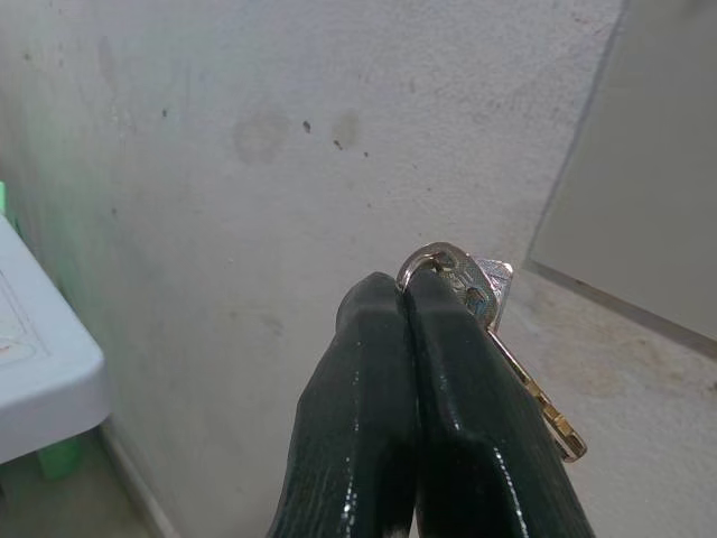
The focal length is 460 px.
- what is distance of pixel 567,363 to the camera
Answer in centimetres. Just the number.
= 21.0
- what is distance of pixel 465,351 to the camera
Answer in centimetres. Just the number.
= 6.6
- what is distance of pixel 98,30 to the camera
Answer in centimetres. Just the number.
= 54.9
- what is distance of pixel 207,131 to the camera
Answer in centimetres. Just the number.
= 40.0
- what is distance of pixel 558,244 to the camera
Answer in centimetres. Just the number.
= 20.0
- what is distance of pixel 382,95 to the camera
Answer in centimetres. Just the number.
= 25.3
